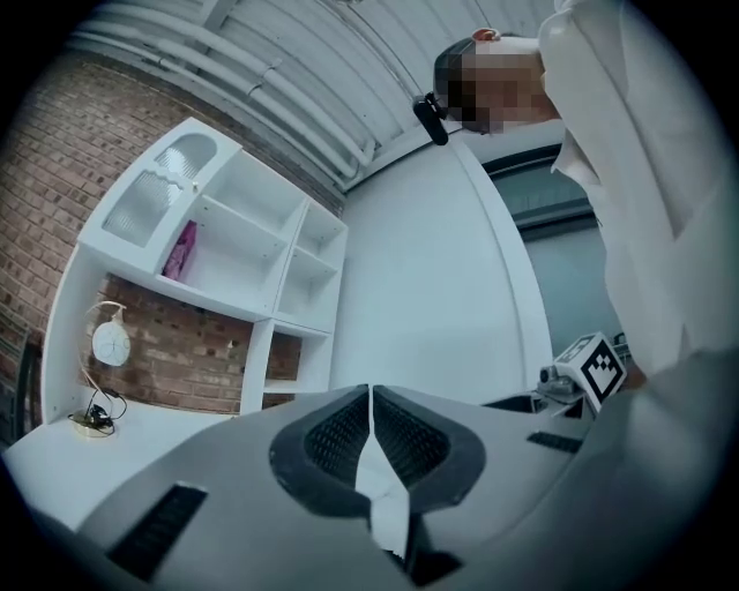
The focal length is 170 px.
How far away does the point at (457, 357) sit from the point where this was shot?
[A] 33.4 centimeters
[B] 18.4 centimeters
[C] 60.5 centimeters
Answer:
[C] 60.5 centimeters
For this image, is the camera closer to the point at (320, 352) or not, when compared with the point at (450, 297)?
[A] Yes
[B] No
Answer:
[B] No
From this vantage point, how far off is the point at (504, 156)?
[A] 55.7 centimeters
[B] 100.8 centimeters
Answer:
[B] 100.8 centimeters
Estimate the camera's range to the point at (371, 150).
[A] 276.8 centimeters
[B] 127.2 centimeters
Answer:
[B] 127.2 centimeters
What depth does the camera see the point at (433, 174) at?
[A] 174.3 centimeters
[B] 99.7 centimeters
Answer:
[B] 99.7 centimeters
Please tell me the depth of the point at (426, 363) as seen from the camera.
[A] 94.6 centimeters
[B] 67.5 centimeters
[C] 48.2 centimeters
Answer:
[B] 67.5 centimeters
